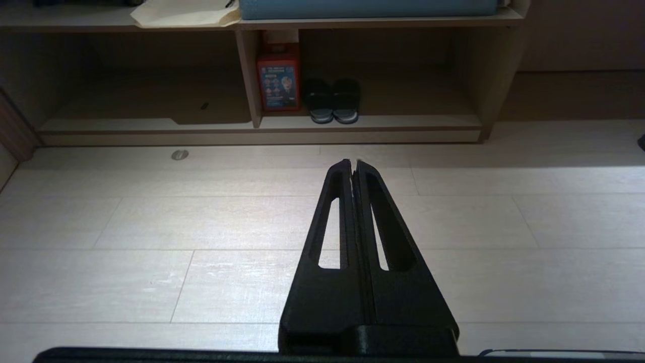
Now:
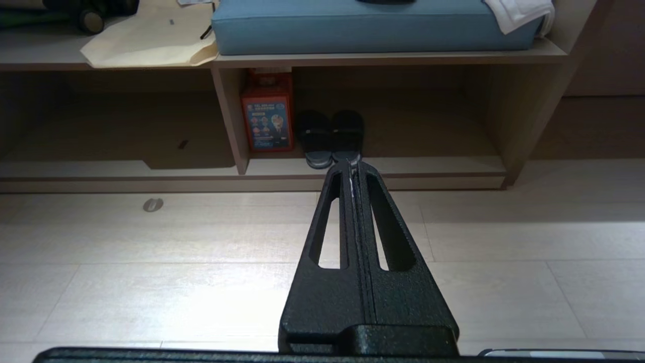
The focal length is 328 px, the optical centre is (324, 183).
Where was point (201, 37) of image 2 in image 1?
[226, 6]
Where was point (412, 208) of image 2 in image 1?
[401, 156]
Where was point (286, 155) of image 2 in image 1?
[294, 113]
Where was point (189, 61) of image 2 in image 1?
[218, 23]
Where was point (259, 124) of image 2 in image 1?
[271, 85]
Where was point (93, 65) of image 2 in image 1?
[142, 26]
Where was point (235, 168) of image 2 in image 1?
[250, 123]
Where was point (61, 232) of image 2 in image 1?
[104, 174]
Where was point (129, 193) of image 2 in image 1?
[159, 146]
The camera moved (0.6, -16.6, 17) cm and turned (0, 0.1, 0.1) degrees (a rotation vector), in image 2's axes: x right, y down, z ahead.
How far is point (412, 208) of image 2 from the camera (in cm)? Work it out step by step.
Same point in image 1: (401, 156)
Lens distortion: small
Without the rotation = (401, 156) rotated by (0, -0.1, -0.1) degrees = (400, 156)
Shift in y = 156 − 208 = -52 px
Pixels from centre = 156 − 183 = -27 px
Depth = (focal length × move down − pixels from centre × move ahead) / shift = (328 × (-16.6) − (-27) × 17) / (-52) = (-5444.8 − (-459)) / (-52) = -4985.8 / (-52) = 95.9 cm
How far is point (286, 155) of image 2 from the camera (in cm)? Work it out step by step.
Same point in image 1: (294, 113)
Lens distortion: small
Without the rotation = (294, 113) rotated by (0, -0.1, -0.1) degrees = (293, 113)
Shift in y = 113 − 155 = -42 px
Pixels from centre = 113 − 183 = -70 px
Depth = (focal length × move down − pixels from centre × move ahead) / shift = (328 × (-16.6) − (-70) × 17) / (-42) = (-5444.8 − (-1190)) / (-42) = -4254.8 / (-42) = 101.3 cm
